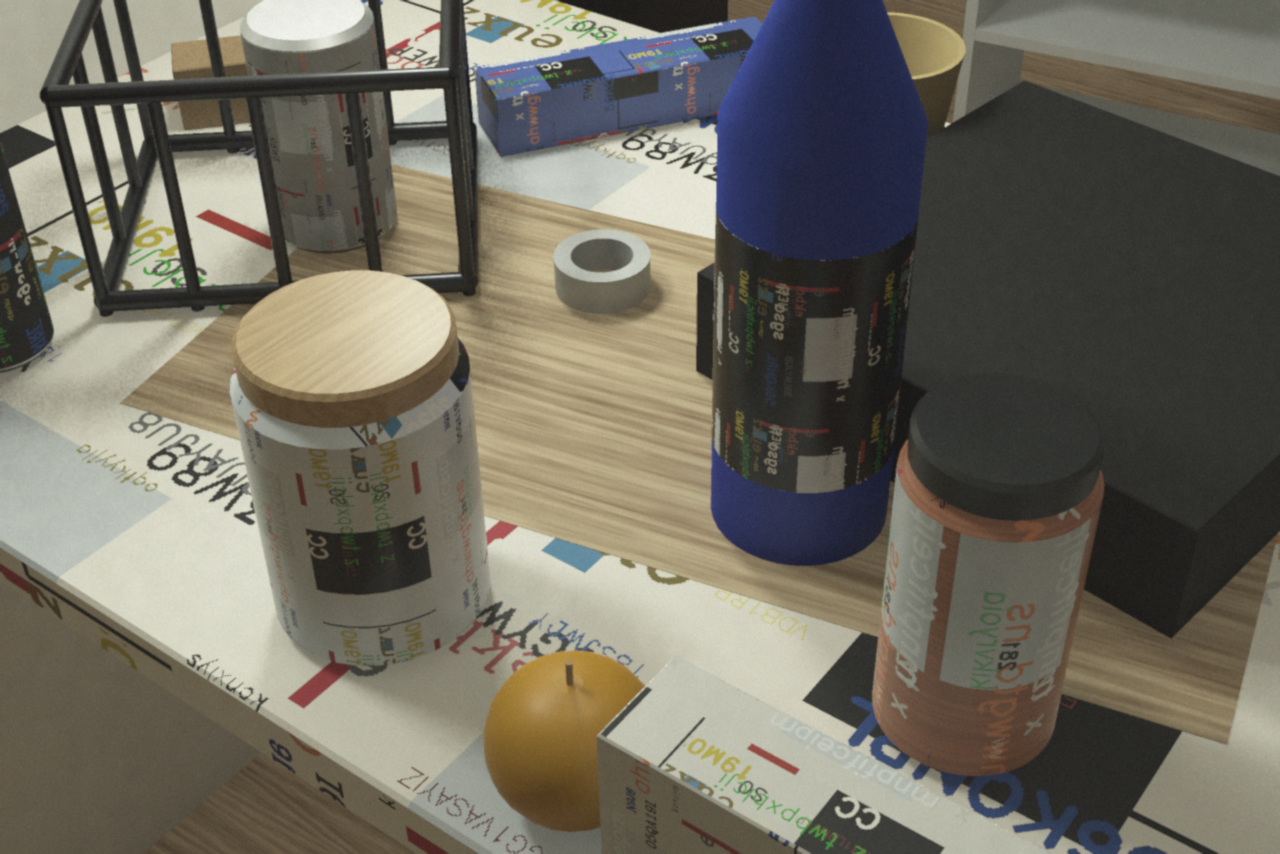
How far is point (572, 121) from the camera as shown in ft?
3.157

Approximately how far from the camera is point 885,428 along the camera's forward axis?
662 millimetres

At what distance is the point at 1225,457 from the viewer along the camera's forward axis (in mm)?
651

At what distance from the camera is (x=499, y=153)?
958 millimetres

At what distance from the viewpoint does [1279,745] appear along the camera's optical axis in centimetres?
61.2

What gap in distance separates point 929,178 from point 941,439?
1.042 feet

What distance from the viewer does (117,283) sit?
84.6 cm

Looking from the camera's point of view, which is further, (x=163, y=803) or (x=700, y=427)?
(x=163, y=803)

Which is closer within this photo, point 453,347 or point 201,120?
point 453,347

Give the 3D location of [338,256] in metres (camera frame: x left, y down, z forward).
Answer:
(0.159, -0.090, 0.879)

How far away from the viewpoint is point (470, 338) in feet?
2.688

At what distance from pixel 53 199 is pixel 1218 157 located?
62.5 centimetres

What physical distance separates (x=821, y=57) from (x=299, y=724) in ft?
1.016

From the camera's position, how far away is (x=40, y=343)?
806mm

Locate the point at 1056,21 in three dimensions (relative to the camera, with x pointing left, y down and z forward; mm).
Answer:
(-436, -424, 1741)

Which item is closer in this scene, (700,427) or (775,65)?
(775,65)

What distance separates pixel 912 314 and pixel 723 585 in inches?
5.93
